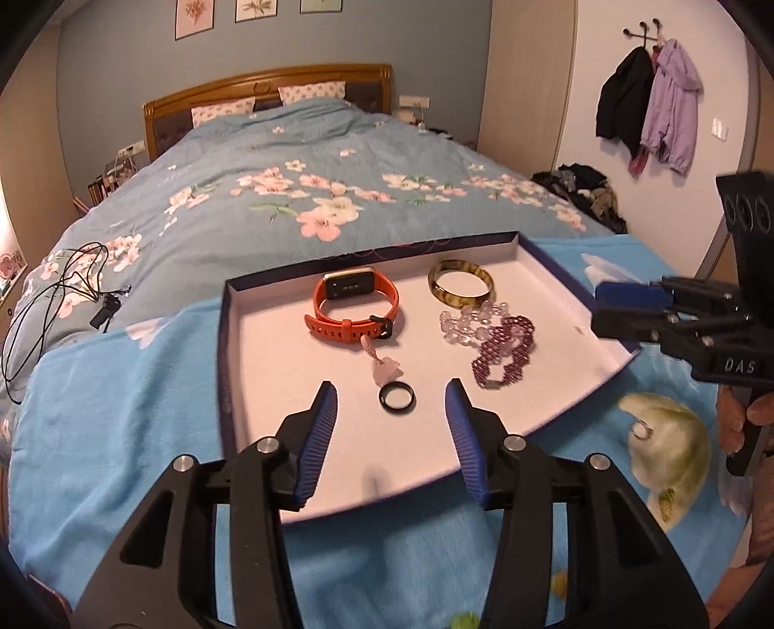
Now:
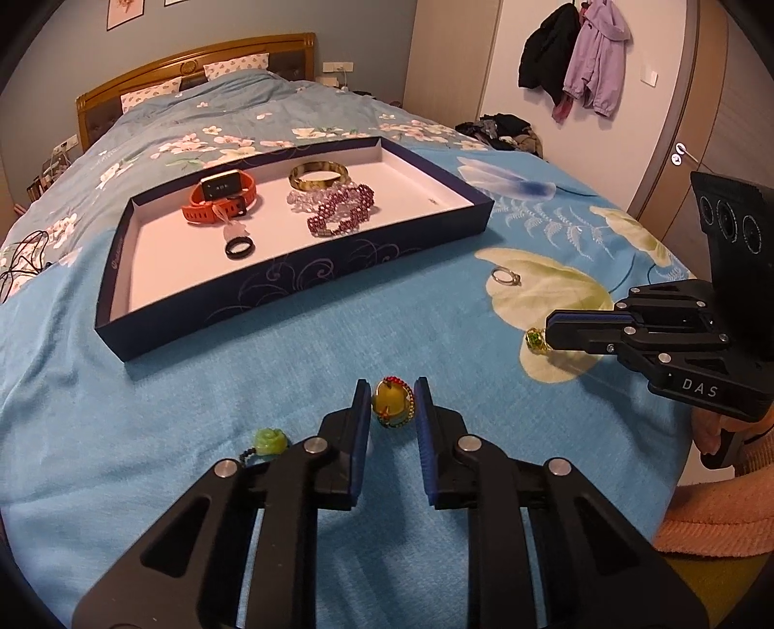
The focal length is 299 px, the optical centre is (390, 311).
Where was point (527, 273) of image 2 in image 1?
[655, 422]
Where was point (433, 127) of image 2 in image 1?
[523, 184]
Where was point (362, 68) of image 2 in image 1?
[438, 104]
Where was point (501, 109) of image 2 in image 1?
[578, 158]
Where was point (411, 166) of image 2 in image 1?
[552, 276]
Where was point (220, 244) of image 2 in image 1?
[370, 388]
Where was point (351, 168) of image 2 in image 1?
[489, 270]
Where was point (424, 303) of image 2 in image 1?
hidden
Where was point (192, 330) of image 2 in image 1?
[360, 513]
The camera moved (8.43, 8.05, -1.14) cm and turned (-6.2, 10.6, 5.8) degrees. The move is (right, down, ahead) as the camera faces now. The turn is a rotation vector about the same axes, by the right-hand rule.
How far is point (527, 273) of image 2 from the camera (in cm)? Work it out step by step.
Match in image 1: (655, 422)
Lens distortion: too large to triangulate
Depth ≈ 21.5 cm
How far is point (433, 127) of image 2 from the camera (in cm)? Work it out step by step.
Match in image 1: (523, 184)
Lens distortion: too large to triangulate
Depth ≈ 84.8 cm
